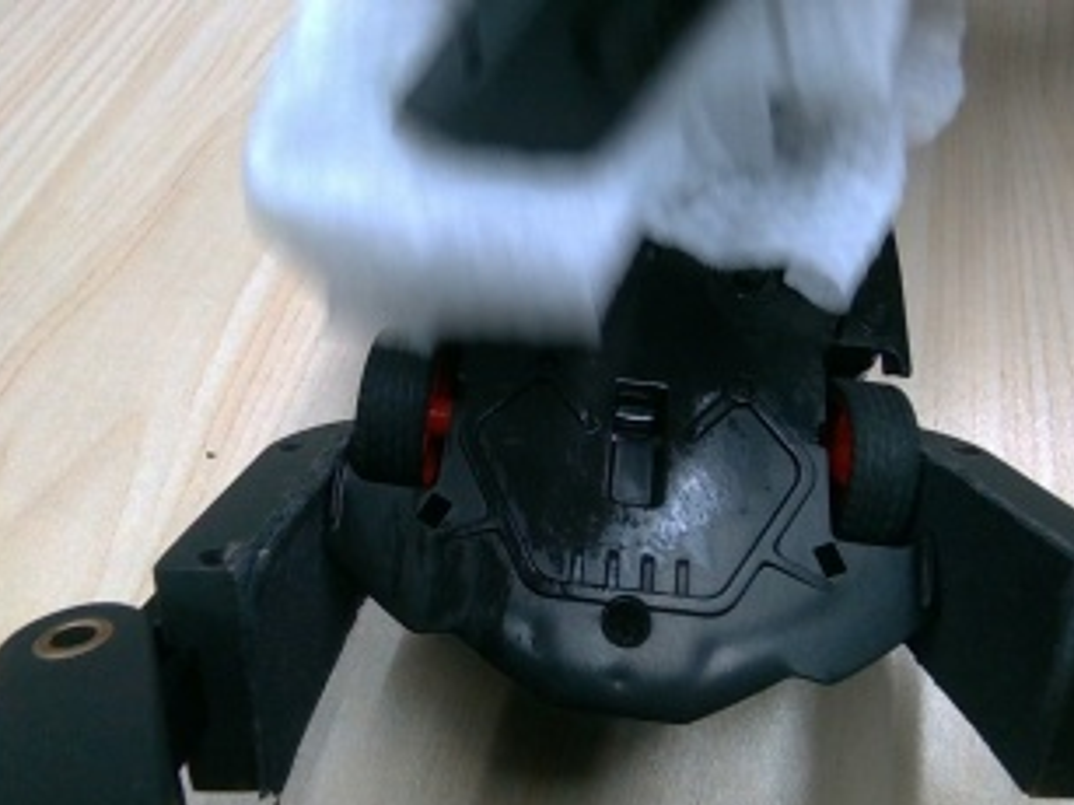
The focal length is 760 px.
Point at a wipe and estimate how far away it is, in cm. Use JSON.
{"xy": [460, 239], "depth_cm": 7.4}
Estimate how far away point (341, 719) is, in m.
0.107
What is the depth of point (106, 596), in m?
0.120
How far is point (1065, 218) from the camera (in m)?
0.138
